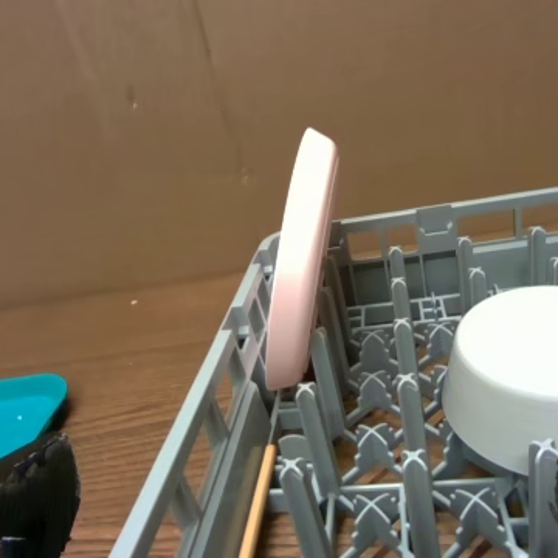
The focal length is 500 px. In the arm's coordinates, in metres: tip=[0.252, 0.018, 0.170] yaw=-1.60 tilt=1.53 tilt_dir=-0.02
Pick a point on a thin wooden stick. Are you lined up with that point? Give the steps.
Thin wooden stick: at (258, 496)
Where the gripper would land if it went straight down: below the picture
Gap right in the picture ≈ -0.067 m
Gap up in the picture ≈ 0.133 m
Picture right, in the arm's axes = (cos(yaw), sin(yaw)) = (cos(-1.60), sin(-1.60)) = (-0.029, -1.000)
Picture up, in the arm's axes = (-sin(yaw), cos(yaw)) = (1.000, -0.029)
Move = gap right × picture right + gap up × picture up = -0.067 × (-0.029, -1.000) + 0.133 × (1.000, -0.029) = (0.135, 0.063) m
Goal = tip + move = (0.252, 0.018) + (0.135, 0.063) = (0.387, 0.081) m
Distance to move = √(0.135² + 0.063²) = 0.149 m
Lined up (within 0.02 m)? 0.149 ≥ 0.02, so no
